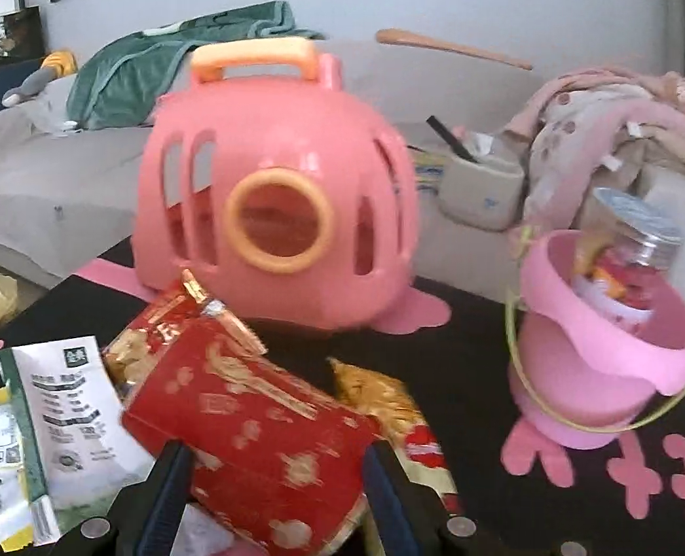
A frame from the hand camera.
In this photo, does the grey sofa at x=29, y=177 lie less than 2000 millimeters from the point the shot was taken from?
yes
I want to know how far the red paper cup at x=265, y=432 is from the camera. Answer in millimetres.
In camera coordinates, the red paper cup at x=265, y=432 has a depth of 132 millimeters.
am i right that the pink bucket at x=607, y=347 is further from camera than the pink toy carrier at x=272, y=190
no
Work out how far the red paper cup at x=265, y=432 is from the grey sofa at x=29, y=177. Answer in millimetres.
The vector from the red paper cup at x=265, y=432 to the grey sofa at x=29, y=177 has a length of 1249 millimeters.
